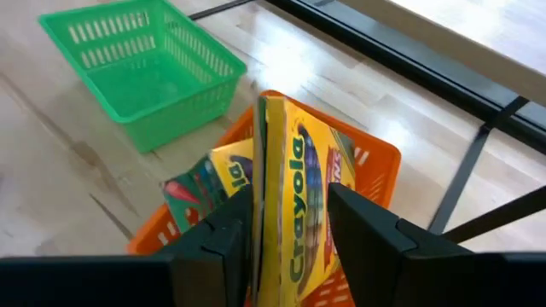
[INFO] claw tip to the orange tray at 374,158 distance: 114 millimeters
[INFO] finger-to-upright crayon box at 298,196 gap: 15 millimeters
